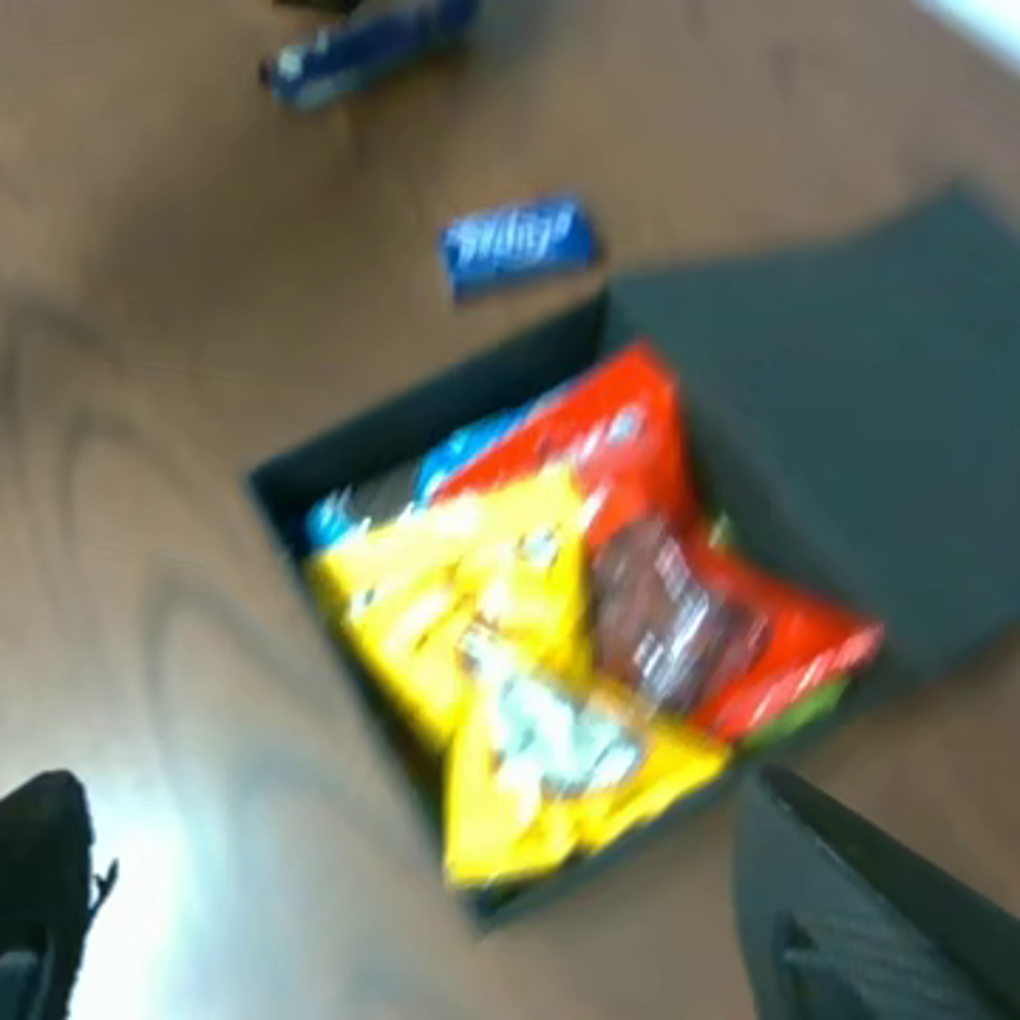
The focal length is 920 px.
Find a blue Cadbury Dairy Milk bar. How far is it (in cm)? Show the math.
Location: (517, 242)
Endpoints: (447, 260), (590, 225)
Size in pixels = sqrt((590 - 447)**2 + (260 - 225)**2) = 147 px
Physical size ~ 7.8 cm
Distance = focal length * physical size / size in pixels = 920 * 7.8 / 147 = 48.8 cm
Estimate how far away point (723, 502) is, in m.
0.395
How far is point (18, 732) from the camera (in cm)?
42.5
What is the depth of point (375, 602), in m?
0.365
